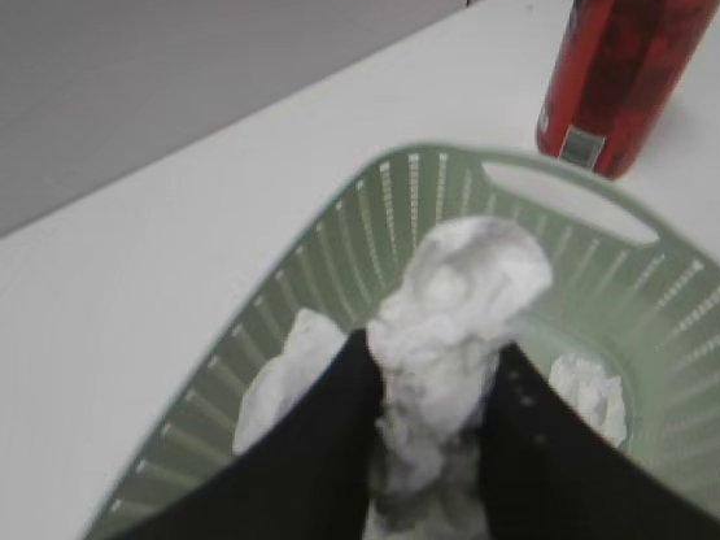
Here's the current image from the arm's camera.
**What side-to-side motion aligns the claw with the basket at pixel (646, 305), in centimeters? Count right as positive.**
9.5

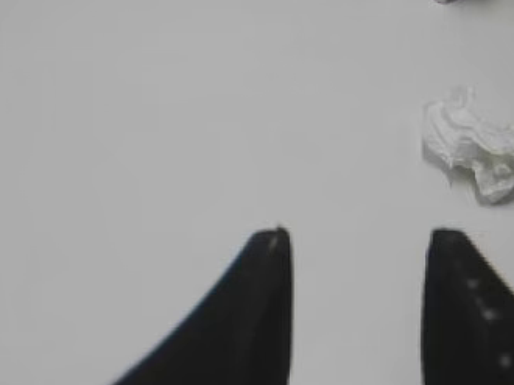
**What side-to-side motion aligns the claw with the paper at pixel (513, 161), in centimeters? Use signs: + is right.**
8.5

